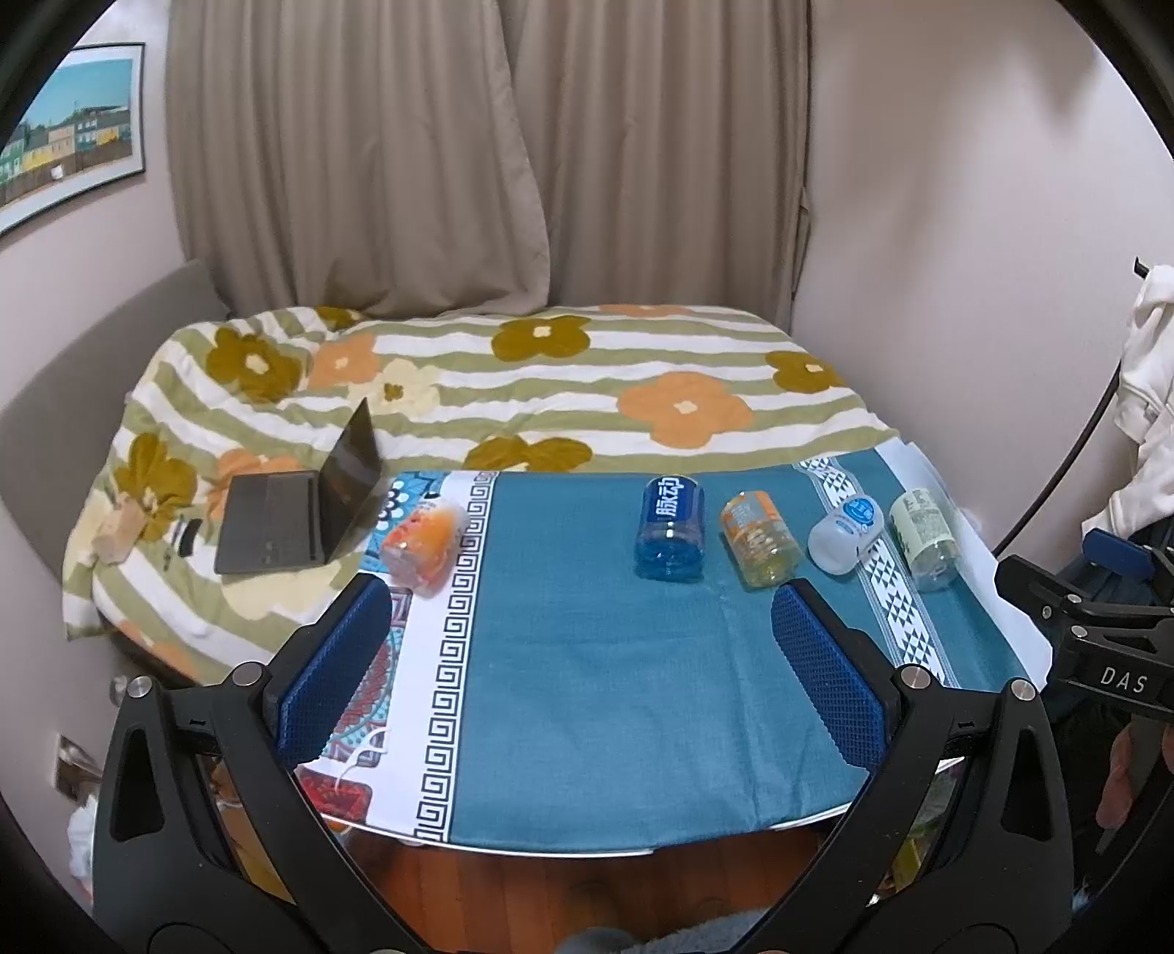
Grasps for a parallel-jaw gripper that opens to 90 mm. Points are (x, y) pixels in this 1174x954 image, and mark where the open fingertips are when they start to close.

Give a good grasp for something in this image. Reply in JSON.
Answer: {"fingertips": [[629, 522], [712, 532]]}

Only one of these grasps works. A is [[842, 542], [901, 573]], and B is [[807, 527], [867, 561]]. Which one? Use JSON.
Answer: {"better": "B", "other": "finger_hits_object"}

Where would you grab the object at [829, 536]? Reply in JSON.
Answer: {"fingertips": [[821, 514], [875, 558]]}

